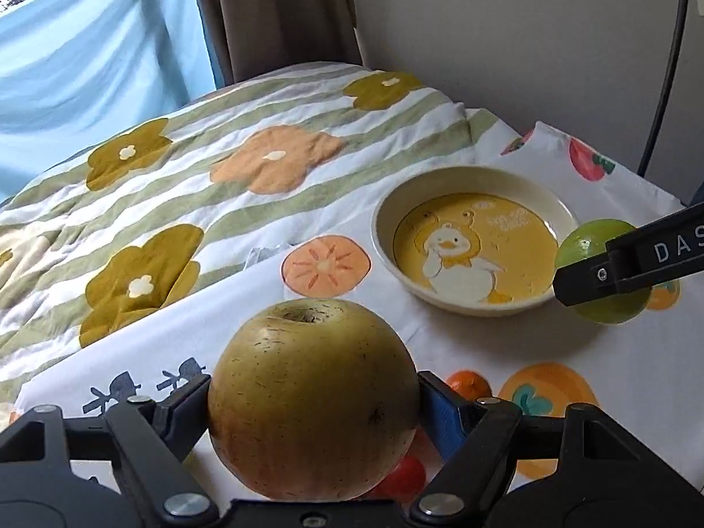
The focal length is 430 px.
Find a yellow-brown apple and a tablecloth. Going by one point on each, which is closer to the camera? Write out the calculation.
Yellow-brown apple: at (315, 400), depth ≈ 10.7 cm
Tablecloth: at (680, 351), depth ≈ 26.7 cm
Comparison: 10.7 < 26.7
Answer: yellow-brown apple
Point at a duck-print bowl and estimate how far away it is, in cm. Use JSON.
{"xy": [475, 253], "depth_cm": 37.9}
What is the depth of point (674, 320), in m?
0.288
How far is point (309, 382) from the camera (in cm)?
10.8
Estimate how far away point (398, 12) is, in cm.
115.7
